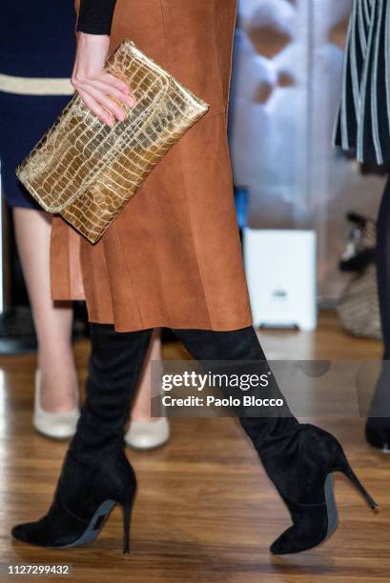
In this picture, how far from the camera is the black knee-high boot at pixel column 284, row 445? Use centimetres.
Approximately 226 cm
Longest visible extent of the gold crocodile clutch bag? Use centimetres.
Approximately 27 cm
